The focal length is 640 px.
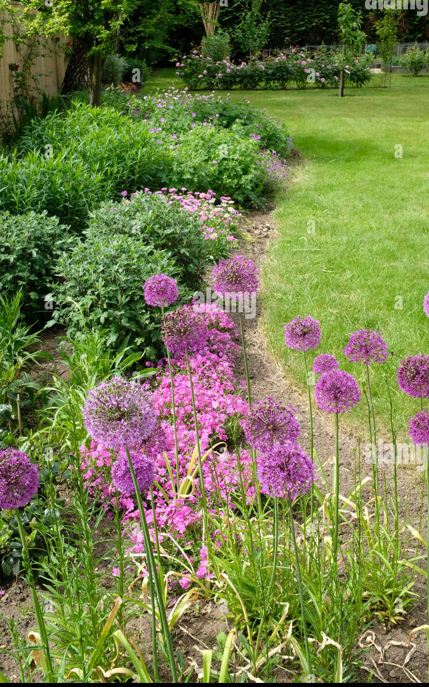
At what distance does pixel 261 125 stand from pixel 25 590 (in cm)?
755

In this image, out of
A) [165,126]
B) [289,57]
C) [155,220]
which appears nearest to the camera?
[155,220]

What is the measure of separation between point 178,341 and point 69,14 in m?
7.75

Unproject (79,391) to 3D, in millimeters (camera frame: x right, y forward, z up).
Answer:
(-610, 2888, -216)

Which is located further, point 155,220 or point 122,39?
point 122,39

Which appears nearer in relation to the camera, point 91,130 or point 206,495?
point 206,495

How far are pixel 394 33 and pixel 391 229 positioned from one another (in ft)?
47.4

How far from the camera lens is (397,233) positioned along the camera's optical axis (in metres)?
6.07

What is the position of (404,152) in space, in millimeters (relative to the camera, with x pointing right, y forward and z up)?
(2812, 9283, 2817)

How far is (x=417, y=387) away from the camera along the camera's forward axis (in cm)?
182

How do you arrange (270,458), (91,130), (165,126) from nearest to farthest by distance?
1. (270,458)
2. (91,130)
3. (165,126)

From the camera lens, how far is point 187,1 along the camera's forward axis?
9.28 metres

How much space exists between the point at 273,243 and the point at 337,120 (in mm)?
6999

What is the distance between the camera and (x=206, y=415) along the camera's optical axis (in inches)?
121

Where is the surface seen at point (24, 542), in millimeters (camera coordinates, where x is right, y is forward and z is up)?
(-394, 1334, -412)

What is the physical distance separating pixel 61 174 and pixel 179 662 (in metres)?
4.14

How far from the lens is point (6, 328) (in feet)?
11.6

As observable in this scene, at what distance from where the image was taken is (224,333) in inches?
158

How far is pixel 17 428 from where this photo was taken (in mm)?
3067

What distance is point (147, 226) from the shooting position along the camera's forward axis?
429cm

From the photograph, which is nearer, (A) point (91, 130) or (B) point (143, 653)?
(B) point (143, 653)

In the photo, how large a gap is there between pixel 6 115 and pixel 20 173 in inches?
127

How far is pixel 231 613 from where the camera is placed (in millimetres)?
2081
